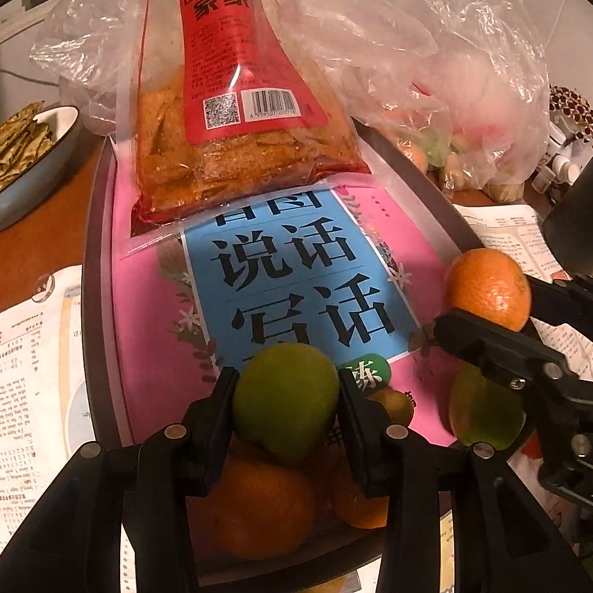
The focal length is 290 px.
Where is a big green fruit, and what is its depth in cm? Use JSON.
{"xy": [286, 392], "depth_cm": 9.2}
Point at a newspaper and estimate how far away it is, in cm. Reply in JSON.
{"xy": [510, 229], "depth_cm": 24.8}
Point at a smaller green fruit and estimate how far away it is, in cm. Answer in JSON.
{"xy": [399, 407], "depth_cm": 11.4}
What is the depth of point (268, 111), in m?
0.151
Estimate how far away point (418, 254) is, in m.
0.188
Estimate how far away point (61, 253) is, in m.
0.164
